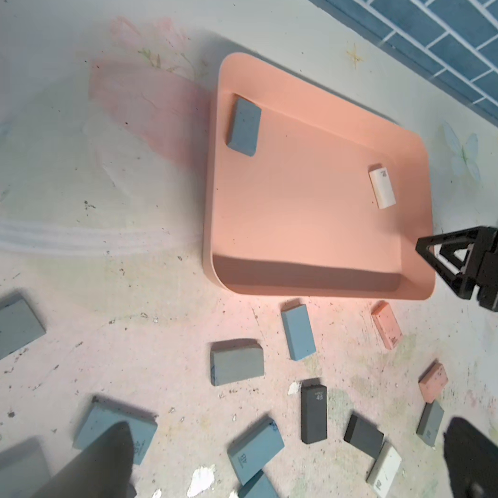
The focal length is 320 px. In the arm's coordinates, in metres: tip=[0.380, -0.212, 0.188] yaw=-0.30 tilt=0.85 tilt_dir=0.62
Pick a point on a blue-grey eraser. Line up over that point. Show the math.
Blue-grey eraser: at (244, 126)
Spot straight below the gripper: (156, 354)
Offset right in the image: about 0.062 m
Offset up in the image: about 0.183 m
Image right, in the arm's axes = (cos(yaw), sin(yaw)) = (cos(-0.30), sin(-0.30)) = (0.955, -0.296)
Image up, in the arm's axes = (-sin(yaw), cos(yaw)) = (0.296, 0.955)
Move = offset right * image right + offset up * image up = 0.062 * (0.955, -0.296) + 0.183 * (0.296, 0.955) = (0.113, 0.156) m
Target = tip + move = (0.380, -0.212) + (0.113, 0.156) = (0.493, -0.056) m
Length of the move = sqrt(0.113^2 + 0.156^2) = 0.193 m
Lined up to begin with (within 0.02 m)? 0.193 >= 0.02, so no
